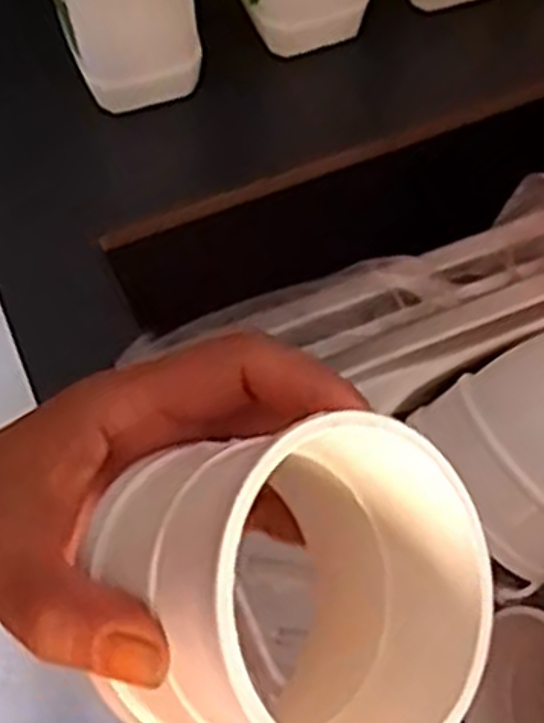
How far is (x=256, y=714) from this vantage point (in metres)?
0.203

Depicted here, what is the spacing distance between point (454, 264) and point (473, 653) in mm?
378

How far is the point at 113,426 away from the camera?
26.5 cm

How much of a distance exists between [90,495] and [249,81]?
1.654 feet

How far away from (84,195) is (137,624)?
54.1 cm

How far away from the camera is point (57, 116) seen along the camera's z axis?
0.718 m

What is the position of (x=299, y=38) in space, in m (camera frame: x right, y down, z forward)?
(0.019, -0.217, 0.676)

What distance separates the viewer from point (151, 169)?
0.725 metres

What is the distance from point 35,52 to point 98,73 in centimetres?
10.5

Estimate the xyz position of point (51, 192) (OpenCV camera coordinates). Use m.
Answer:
(-0.158, -0.121, 0.718)

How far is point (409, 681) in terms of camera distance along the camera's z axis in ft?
0.825

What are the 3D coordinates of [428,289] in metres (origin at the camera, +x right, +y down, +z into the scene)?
(0.094, -0.042, 0.593)

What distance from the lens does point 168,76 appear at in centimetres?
65.9

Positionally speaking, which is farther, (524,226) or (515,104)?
(515,104)

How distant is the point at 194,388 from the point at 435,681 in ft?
0.320

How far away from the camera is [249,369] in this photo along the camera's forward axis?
26.0 cm

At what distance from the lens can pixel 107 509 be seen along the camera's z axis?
259 mm

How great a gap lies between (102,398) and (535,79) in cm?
50.1

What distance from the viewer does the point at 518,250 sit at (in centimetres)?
59.4
